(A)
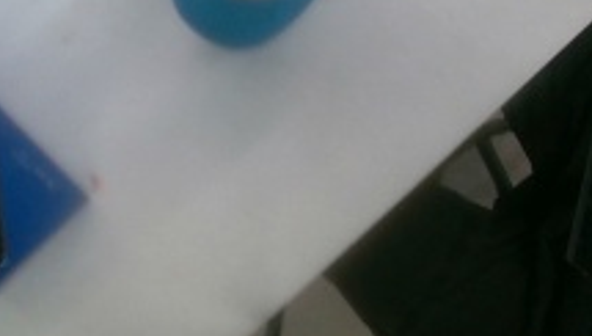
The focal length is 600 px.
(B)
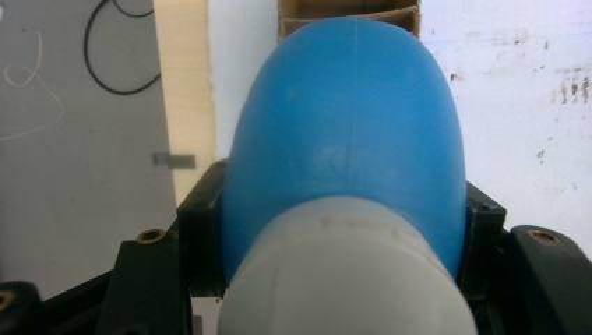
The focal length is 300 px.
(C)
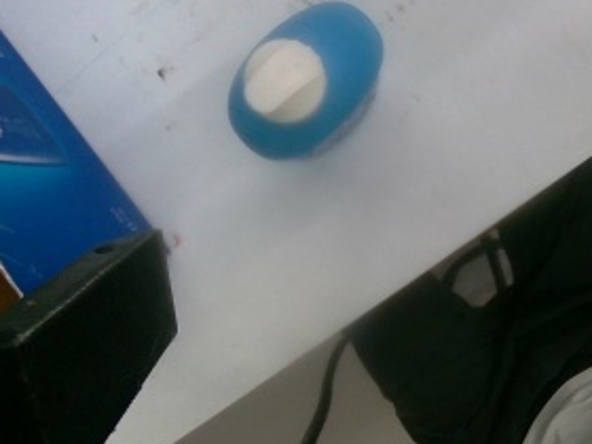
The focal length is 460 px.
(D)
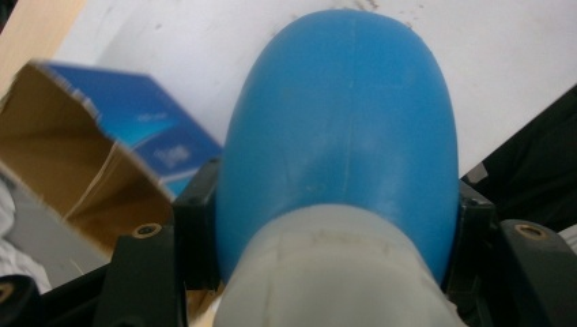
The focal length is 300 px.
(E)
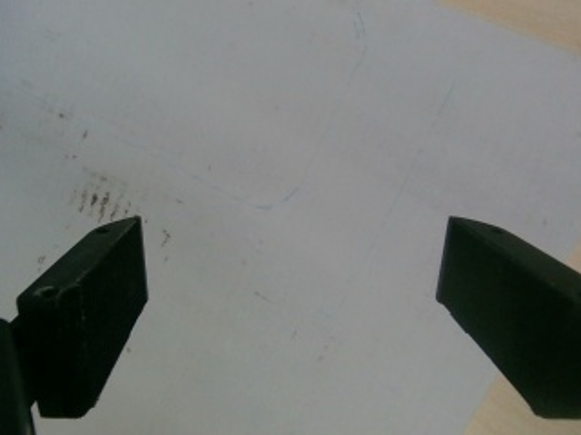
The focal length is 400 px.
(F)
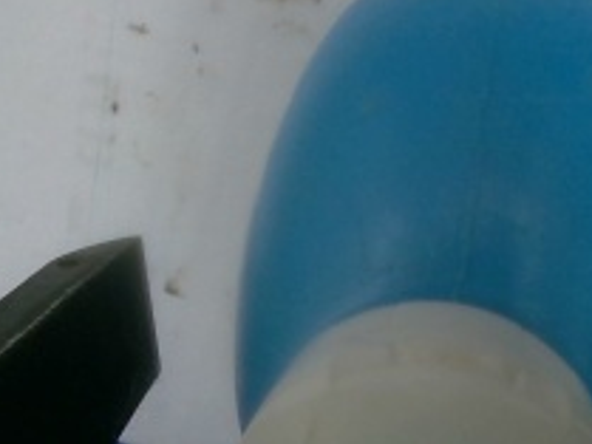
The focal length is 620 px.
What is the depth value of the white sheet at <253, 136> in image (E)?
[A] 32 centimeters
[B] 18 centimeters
A

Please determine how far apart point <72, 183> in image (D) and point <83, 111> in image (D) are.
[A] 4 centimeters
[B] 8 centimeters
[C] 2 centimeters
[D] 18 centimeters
B

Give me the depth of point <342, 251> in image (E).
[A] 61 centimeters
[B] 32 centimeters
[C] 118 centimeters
B

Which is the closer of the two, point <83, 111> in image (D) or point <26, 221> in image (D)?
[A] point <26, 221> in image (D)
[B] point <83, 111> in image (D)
B

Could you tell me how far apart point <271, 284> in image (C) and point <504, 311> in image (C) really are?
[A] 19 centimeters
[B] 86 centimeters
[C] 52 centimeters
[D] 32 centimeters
D

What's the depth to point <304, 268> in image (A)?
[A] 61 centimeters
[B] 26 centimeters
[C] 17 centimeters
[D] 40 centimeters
D

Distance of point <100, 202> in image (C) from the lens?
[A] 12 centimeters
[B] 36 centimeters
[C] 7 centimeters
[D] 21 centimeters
B

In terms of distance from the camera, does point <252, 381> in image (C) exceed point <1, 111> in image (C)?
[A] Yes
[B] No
A

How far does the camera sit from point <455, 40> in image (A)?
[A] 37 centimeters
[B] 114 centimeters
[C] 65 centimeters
A

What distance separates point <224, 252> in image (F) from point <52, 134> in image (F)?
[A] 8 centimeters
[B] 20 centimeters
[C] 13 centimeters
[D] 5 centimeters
A

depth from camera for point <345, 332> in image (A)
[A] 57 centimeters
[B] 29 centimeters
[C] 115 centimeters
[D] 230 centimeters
C

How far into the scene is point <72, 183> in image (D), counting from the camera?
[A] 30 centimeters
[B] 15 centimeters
A

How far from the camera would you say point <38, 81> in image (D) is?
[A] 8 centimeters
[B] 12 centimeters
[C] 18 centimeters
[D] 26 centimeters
D

